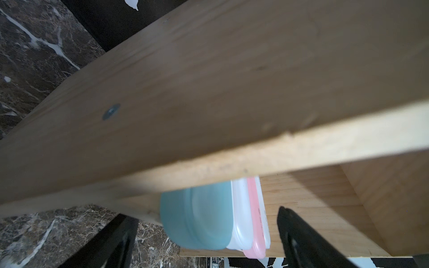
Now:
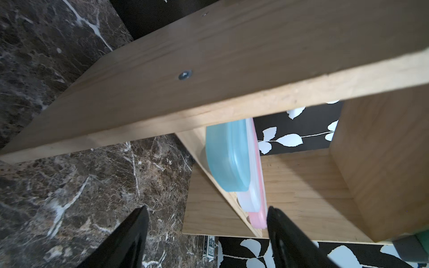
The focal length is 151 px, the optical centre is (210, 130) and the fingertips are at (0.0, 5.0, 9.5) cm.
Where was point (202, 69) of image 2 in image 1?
[132, 103]
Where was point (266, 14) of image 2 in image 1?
[223, 16]
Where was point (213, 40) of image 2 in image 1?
[161, 55]
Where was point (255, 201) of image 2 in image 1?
[243, 240]
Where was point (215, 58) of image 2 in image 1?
[151, 84]
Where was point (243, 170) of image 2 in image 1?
[212, 226]
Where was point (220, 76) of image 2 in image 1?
[142, 119]
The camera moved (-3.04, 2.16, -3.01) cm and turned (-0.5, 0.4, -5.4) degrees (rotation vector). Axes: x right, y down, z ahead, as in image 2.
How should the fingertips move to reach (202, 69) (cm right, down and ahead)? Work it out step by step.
Match in image 1: (132, 103)
Lens distortion: small
With the camera's turn undone = (132, 103) rotated by (0.5, -0.4, 5.4) degrees = (133, 94)
Parallax in x = 133 − 202 = -69 px
Pixels from centre = 133 − 210 = -77 px
Depth = (focal length × move right − pixels from centre × move ahead) ÷ parallax = (151 × (-3.04) − (-77) × (-3.01)) ÷ (-69) = (-459.04 − 231.77) ÷ (-69) = -690.81 ÷ (-69) = 10.0 cm
Right of the camera ≈ -0.5 cm
Down from the camera ≈ -3.8 cm
Offset = (right, down, depth) − fingertips = (-0.5, -3.8, 10.0) − (0.0, 5.0, 9.5) = (-0.5, -8.8, 0.5) cm
Between the fingers? no
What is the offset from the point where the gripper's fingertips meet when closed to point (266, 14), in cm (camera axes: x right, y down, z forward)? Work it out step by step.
Match in image 1: (223, 16)
Lens distortion: small
With the camera's turn undone = (223, 16) rotated by (0.5, -0.4, 5.4) degrees = (233, 16)
Parallax in x = 233 − 266 = -33 px
Pixels from centre = 233 − 210 = 23 px
Depth = (focal length × move right − pixels from centre × move ahead) ÷ parallax = (151 × (-3.04) − 23 × (-3.01)) ÷ (-33) = (-459.04 − (-69.23)) ÷ (-33) = -389.81 ÷ (-33) = 11.8 cm
Right of the camera ≈ 4.4 cm
Down from the camera ≈ -8.5 cm
Offset = (right, down, depth) − fingertips = (4.4, -8.5, 11.8) − (0.0, 5.0, 9.5) = (4.4, -13.5, 2.3) cm
Between the fingers? no
